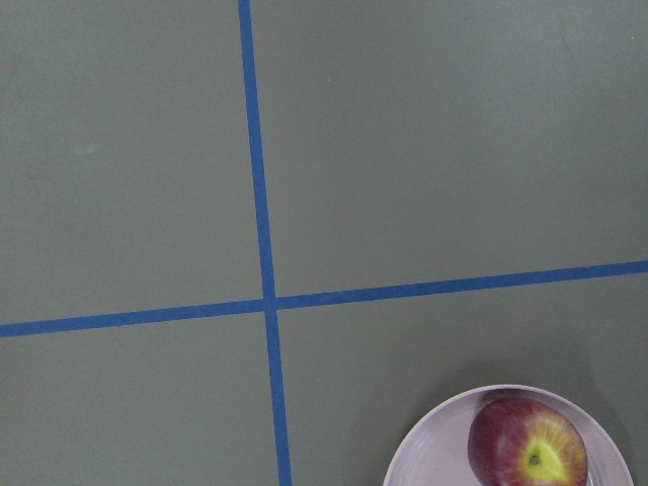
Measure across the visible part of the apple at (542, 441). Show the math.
True size ≈ 7.6 cm
Edges: (469, 441), (583, 441)
Size in pixels = 583 - 469 = 114 px
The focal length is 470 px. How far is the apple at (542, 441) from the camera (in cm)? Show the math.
Distance from the camera = focal length × true size / size in pixels = 470 × 7.6 / 114 = 31.3 cm
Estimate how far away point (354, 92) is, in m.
0.41
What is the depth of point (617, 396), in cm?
39.3
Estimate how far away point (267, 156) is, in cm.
40.1
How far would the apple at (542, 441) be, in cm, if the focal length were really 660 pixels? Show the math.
Distance from the camera = focal length × true size / size in pixels = 660 × 7.6 / 114 = 44.0 cm
